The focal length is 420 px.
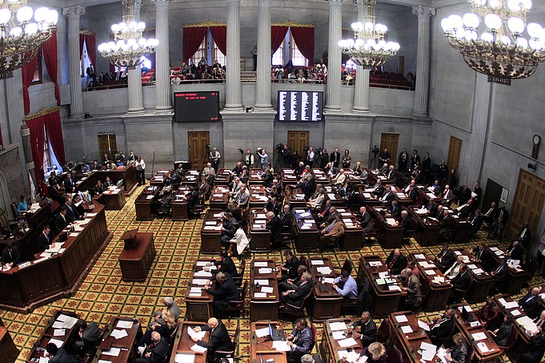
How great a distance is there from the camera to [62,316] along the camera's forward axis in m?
7.51

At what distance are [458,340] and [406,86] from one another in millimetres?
14149

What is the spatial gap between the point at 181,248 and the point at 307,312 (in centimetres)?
446

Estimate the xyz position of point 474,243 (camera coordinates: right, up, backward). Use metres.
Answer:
(6.04, -1.84, -12.56)

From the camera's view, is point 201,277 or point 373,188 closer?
point 201,277

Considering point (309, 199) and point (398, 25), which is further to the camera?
point (398, 25)

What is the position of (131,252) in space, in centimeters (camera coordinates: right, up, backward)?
(-346, -175, -1012)

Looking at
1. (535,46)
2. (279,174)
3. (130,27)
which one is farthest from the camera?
(279,174)

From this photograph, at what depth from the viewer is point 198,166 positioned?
741 inches

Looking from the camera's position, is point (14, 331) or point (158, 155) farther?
point (158, 155)

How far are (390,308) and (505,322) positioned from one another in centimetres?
214

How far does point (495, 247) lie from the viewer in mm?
10719

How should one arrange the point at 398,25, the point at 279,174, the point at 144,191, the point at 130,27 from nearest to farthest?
the point at 130,27 < the point at 144,191 < the point at 279,174 < the point at 398,25

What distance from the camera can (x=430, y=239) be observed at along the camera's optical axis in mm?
12280

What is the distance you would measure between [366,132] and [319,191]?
579 cm

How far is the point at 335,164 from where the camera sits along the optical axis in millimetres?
17530

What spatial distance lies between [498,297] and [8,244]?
11.2m

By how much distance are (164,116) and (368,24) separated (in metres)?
9.82

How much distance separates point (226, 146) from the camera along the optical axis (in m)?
18.2

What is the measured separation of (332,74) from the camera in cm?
1785

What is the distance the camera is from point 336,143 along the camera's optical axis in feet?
61.0

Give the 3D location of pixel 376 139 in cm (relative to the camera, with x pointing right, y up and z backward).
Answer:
(466, 190, -1883)

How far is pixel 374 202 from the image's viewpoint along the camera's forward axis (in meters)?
13.5
